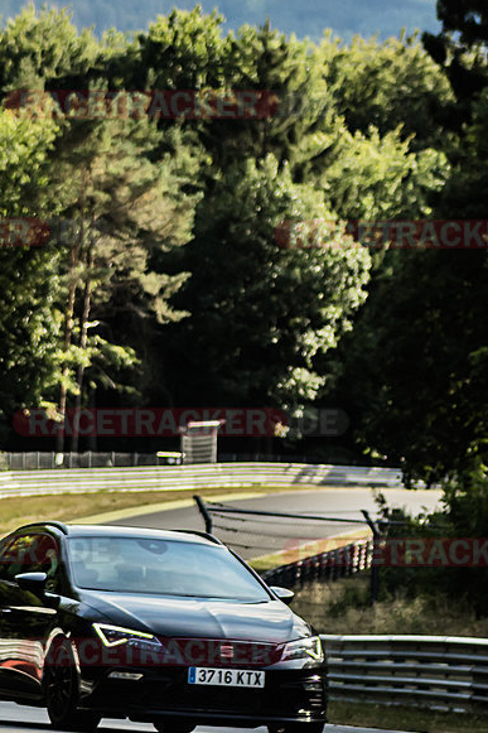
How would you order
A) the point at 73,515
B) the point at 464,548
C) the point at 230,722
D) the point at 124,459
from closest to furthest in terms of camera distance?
the point at 230,722
the point at 464,548
the point at 73,515
the point at 124,459

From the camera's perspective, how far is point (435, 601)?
3440 centimetres

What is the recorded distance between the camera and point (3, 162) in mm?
75268

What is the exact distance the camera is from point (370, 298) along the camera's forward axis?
48.1 meters

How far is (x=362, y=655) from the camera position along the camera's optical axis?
24986 millimetres

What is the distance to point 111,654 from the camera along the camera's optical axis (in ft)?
41.0

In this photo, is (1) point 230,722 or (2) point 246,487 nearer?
(1) point 230,722

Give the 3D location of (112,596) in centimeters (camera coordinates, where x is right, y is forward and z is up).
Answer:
(-95, 1304, -166)

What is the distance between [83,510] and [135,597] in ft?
162

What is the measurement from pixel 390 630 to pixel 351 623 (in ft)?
3.80

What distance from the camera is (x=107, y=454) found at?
7450 cm

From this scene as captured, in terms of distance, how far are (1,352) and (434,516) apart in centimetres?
3947

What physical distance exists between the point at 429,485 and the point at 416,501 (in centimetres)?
2502

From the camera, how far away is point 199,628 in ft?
41.5

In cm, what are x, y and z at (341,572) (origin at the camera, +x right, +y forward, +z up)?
(221, 4104, -467)

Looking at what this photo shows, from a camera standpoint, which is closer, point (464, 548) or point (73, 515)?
point (464, 548)

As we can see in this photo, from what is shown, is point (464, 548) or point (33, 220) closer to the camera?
point (464, 548)

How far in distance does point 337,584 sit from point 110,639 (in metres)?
28.0

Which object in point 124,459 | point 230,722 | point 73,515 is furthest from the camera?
point 124,459

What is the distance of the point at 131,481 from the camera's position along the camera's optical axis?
71684 mm

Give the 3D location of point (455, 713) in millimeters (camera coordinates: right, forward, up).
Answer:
(2684, 22848, -4391)

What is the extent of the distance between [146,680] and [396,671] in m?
12.4

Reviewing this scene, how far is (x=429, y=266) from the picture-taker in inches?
1732
